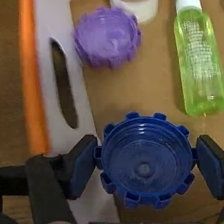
I'm about to grab the blue ridged lid seen at (x=147, y=159). How wide is it?
Options: 0.047m | 0.033m | 0.067m
0.047m
